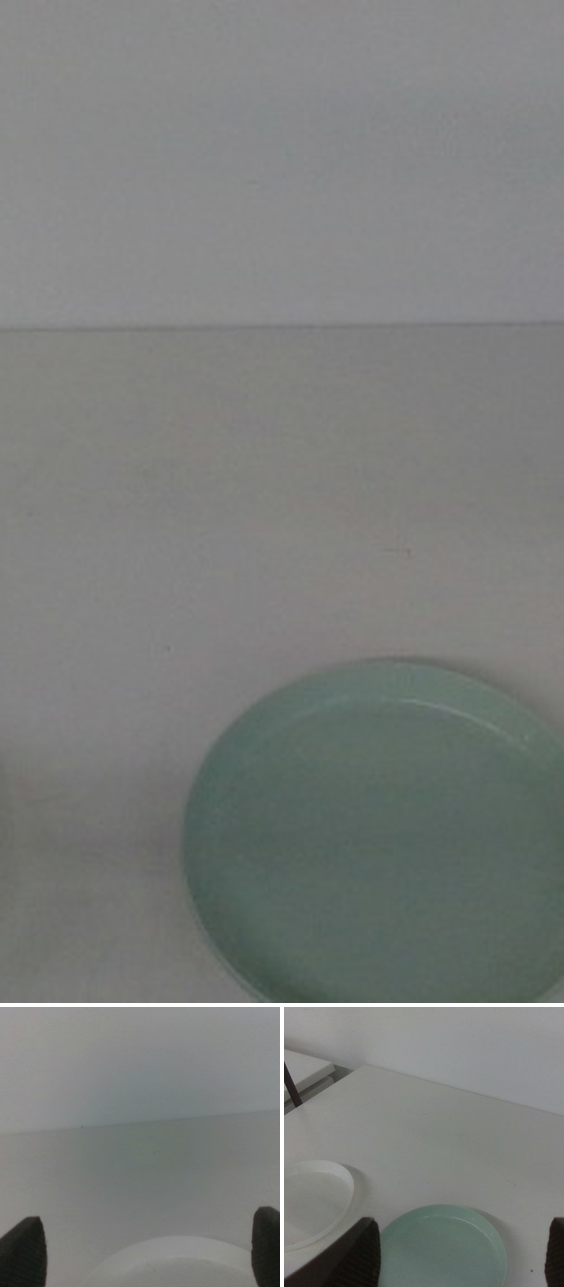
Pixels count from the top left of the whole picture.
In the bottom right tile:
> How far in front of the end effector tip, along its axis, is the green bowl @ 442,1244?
Roughly 32.0 centimeters.
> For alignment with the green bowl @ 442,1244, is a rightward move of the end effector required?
Nope.
